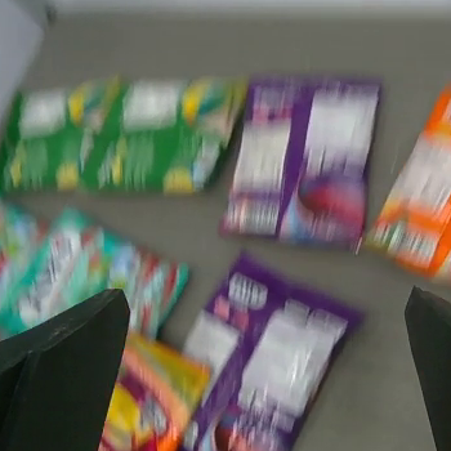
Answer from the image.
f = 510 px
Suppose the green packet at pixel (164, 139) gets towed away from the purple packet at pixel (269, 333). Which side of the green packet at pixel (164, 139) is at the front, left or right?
left
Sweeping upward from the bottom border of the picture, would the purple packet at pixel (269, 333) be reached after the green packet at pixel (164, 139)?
no
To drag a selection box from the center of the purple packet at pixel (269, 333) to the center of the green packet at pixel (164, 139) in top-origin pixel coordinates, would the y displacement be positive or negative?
negative
